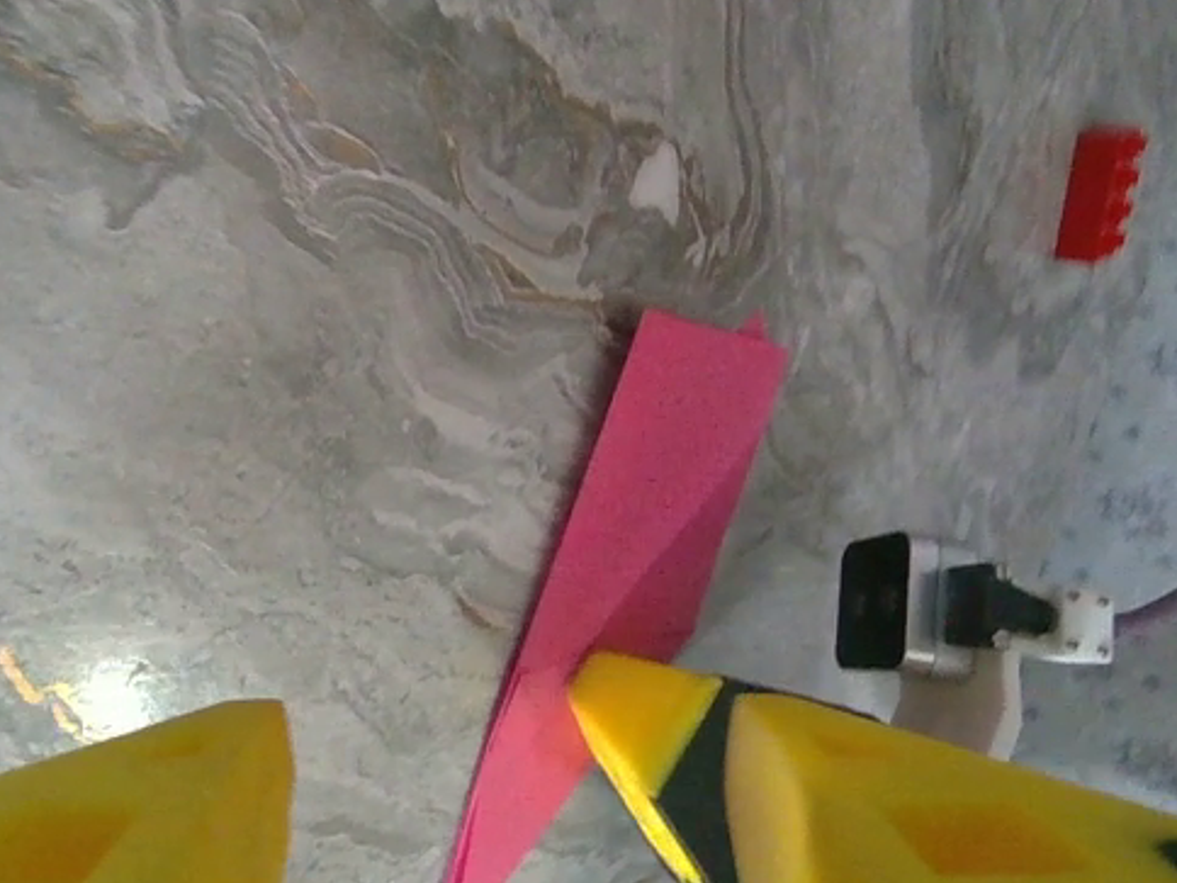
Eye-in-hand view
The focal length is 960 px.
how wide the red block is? 0.030 m
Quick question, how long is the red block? 0.065 m
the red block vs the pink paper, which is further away the red block
